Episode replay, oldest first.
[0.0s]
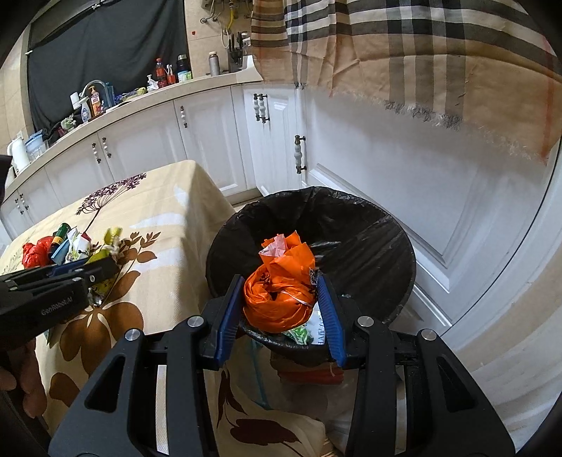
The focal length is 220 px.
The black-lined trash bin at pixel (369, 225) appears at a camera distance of 0.327 m.
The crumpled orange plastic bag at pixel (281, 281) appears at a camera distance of 0.116 m.
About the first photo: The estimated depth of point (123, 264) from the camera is 0.166 m.
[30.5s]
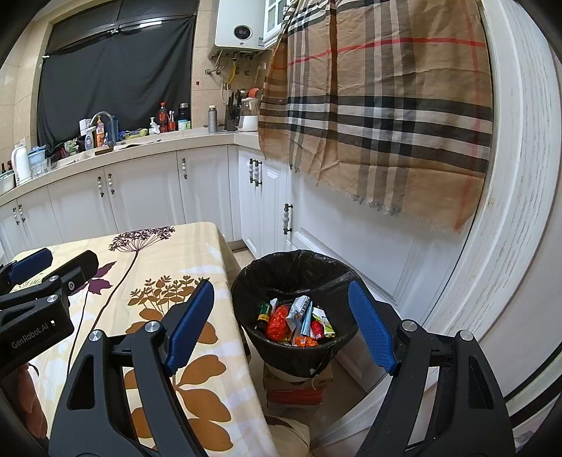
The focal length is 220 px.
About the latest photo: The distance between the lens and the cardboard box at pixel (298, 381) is 0.456 m.
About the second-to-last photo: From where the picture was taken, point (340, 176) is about 0.480 m away.
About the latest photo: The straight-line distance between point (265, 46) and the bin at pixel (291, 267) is 1.473 m.
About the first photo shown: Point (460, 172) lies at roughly 0.207 m from the camera.
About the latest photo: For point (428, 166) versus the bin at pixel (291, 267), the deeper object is the bin at pixel (291, 267).
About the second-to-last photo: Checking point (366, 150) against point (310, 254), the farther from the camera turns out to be point (366, 150).
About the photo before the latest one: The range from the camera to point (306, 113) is 0.511 m.
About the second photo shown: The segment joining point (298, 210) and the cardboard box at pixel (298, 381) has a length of 0.532 m.
